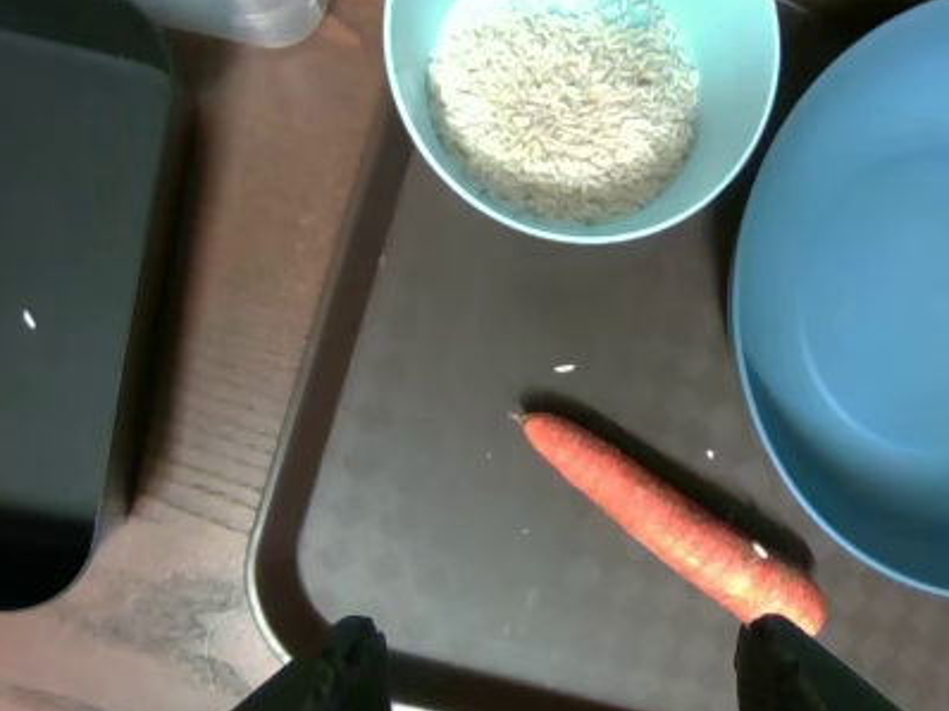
Does the carrot come after or before the image centre in a left-to-right scan?
after
Between the rice and the carrot, which has the smaller pixel column number, counting from the image's left edge: the rice or the carrot?
the rice
